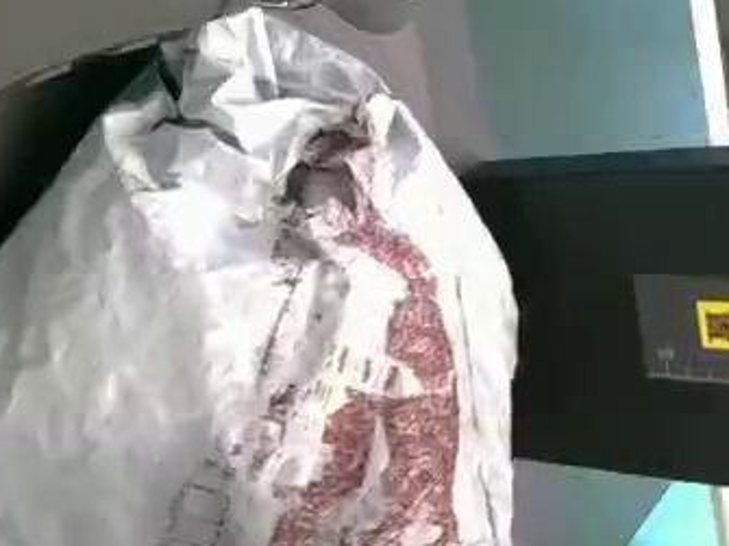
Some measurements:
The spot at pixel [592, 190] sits 40.6 cm from the camera.
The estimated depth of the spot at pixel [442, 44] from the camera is 45.6 cm.
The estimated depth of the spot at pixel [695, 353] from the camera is 39.6 cm.
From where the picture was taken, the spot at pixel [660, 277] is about 39.7 cm away.
